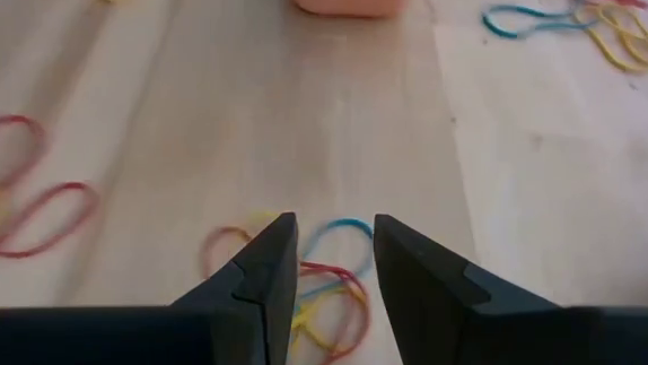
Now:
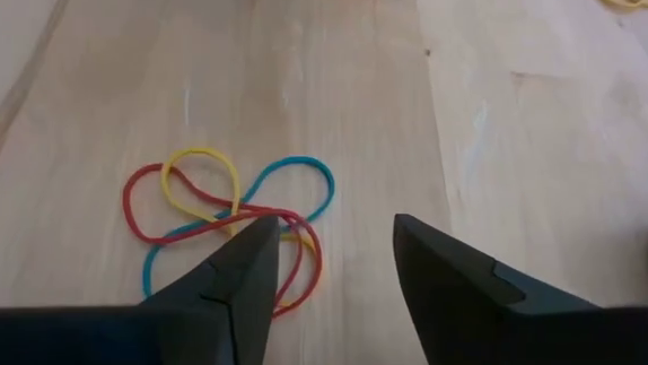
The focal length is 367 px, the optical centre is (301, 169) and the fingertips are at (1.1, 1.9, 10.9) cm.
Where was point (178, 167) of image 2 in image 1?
[245, 231]
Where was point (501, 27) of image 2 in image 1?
[519, 94]
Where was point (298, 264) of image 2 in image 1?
[350, 316]
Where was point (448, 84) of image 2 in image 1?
[473, 148]
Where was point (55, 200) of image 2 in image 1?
[147, 261]
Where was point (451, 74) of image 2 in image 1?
[475, 139]
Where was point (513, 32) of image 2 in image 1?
[530, 98]
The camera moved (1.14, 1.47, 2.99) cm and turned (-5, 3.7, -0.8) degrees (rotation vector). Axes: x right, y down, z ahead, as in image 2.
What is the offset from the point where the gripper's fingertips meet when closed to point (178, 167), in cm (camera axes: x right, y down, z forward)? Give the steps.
In image 1: (245, 231)
Lens distortion: small
Corrected for the turn = (245, 231) rotated by (5, -3.7, 0.8) degrees = (221, 198)
Disparity in x = 221 - 178 = 43 px
Pixels from centre = 221 - 301 = -80 px
Depth = (focal length · move right - pixels from centre · move ahead) / disparity = (367 · 1.14 - (-80) · 2.99) / 43 = (418.38 - (-239.2)) / 43 = 657.58 / 43 = 15.3 cm
Right of the camera = (x - centre x) · depth / focal length = (178 - 301) · 15.3 / 367 = -5.1 cm
Down from the camera = (y - centre y) · depth / focal length = (167 - 169) · 15.3 / 367 = -0.1 cm
From the fingertips = (right, down, depth) - fingertips = (-5.1, -0.1, 15.3) - (1.1, 1.9, 10.9) = (-6.2, -2.0, 4.4) cm
Is that point where the fingertips would close? no
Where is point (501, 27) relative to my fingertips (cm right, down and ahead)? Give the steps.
In image 1: (519, 94)
Lens distortion: small
Corrected for the turn = (519, 94) rotated by (5, -3.7, 0.8) degrees = (493, 66)
Disparity in y = 66 - 27 = 39 px
Pixels from centre = 66 - 169 = -103 px
Depth = (focal length · move down - pixels from centre · move ahead) / disparity = (367 · 1.47 - (-103) · 2.99) / 39 = (539.49 - (-307.97)) / 39 = 847.46 / 39 = 21.7 cm
Right of the camera ≈ 12.0 cm
Down from the camera ≈ -8.5 cm
From the fingertips = (right, down, depth) - fingertips = (12.0, -8.5, 21.7) - (1.1, 1.9, 10.9) = (10.9, -10.4, 10.8) cm
Is that point where the fingertips would close? no
